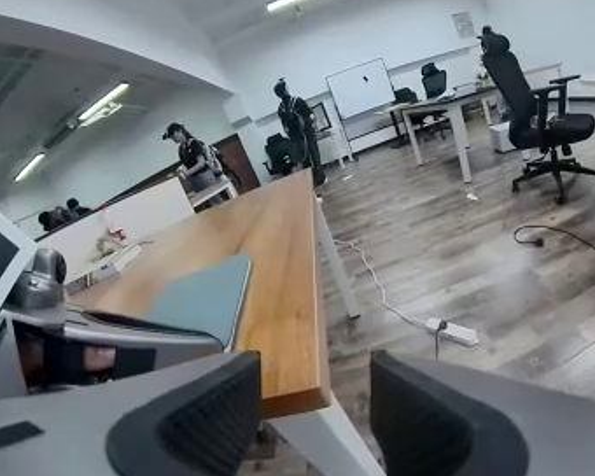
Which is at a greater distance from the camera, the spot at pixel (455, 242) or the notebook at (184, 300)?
Looks like the spot at pixel (455, 242).
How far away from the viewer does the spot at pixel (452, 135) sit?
It's about 3.84 m away.
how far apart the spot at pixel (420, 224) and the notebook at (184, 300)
Roughly 1.81 m in a straight line.
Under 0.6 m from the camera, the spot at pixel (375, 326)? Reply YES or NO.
NO.
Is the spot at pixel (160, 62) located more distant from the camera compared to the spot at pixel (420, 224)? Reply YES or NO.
YES.
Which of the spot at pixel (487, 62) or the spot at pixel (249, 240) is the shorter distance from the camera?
That would be the spot at pixel (249, 240).
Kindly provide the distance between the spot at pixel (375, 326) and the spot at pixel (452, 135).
I get 4.09 m.
